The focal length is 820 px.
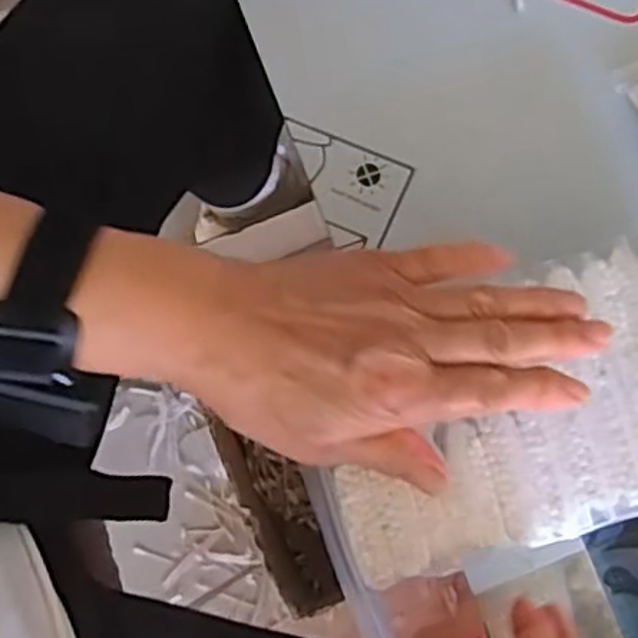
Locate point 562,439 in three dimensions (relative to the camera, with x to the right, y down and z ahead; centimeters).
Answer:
(11.1, 5.5, 36.8)

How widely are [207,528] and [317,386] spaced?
0.61 meters

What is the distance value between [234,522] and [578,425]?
0.58m

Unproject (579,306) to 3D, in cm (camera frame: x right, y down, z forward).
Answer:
(11.1, -0.5, 34.0)

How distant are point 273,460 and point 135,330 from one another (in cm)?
55.1

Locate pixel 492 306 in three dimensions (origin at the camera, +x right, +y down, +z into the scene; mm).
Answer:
(72, -5, 336)

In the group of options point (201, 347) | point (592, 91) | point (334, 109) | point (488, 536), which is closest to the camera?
point (201, 347)

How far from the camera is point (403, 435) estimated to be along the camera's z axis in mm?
334

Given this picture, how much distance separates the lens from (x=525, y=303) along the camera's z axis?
33.7cm

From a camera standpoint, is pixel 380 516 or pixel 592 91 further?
pixel 592 91

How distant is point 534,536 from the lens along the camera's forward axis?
364 millimetres

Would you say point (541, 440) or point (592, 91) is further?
point (592, 91)

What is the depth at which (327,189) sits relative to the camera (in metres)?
0.47

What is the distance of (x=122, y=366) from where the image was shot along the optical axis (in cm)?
31.7

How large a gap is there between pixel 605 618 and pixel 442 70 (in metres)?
0.33

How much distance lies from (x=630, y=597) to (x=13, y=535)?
300mm

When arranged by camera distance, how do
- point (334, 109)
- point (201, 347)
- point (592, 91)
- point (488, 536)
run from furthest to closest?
point (334, 109)
point (592, 91)
point (488, 536)
point (201, 347)

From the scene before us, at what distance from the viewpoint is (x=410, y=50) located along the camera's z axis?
0.50 meters

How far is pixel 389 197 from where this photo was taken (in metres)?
0.47

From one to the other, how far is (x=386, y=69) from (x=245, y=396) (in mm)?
273

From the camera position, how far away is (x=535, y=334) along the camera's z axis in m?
0.34

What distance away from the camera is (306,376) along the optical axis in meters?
0.32
